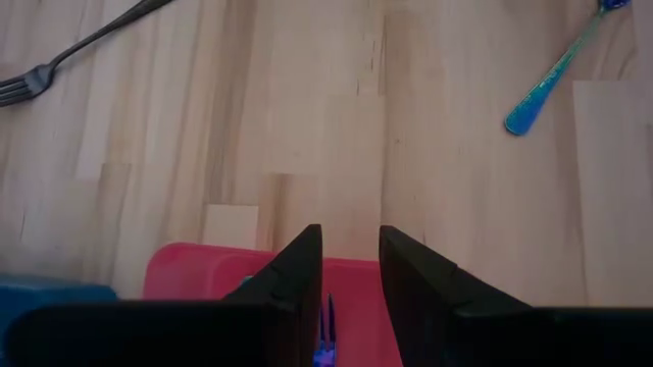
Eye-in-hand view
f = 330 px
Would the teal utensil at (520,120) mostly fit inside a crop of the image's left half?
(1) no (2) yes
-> (1)
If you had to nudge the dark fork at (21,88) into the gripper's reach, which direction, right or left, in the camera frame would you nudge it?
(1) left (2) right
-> (2)
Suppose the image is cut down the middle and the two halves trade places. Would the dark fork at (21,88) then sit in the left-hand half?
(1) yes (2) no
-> (2)
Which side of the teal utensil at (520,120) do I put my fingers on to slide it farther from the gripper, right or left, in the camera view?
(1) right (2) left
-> (2)
